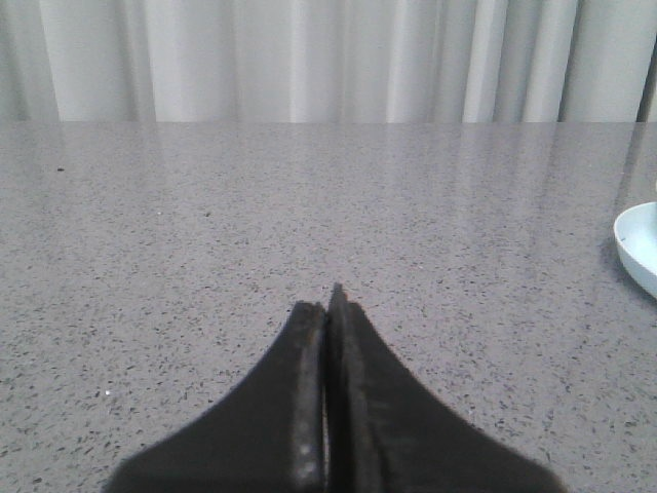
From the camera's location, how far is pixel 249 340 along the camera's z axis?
0.817 feet

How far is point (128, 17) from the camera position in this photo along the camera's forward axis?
0.646 meters

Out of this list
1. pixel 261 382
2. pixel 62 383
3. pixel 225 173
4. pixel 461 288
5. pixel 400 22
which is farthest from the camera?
pixel 400 22

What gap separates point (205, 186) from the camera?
455 millimetres

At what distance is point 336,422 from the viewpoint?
0.304ft

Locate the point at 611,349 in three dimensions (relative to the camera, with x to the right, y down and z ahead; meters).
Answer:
(0.136, 0.061, 0.246)

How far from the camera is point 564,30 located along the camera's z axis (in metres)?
0.668

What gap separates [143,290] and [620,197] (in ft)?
1.287

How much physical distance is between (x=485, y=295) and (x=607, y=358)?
0.069m

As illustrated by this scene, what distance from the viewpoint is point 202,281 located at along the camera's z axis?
0.301 meters

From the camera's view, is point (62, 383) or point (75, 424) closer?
point (75, 424)

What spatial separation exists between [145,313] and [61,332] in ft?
0.131

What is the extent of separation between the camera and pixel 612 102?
0.711 metres

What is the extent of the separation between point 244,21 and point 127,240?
417 millimetres

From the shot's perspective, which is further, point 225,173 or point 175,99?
point 175,99

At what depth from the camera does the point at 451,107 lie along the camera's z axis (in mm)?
714

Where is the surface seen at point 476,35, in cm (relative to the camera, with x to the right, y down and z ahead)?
(19.4, -24.8, 66.7)

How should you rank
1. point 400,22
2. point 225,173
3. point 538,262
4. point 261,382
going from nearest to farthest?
point 261,382 < point 538,262 < point 225,173 < point 400,22

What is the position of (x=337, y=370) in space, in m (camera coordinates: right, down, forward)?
(0.002, 0.029, 0.099)

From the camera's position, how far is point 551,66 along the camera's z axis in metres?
0.683

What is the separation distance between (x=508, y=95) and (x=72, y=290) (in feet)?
2.045

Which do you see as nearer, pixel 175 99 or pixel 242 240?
pixel 242 240

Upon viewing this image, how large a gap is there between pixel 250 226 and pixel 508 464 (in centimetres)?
32.5
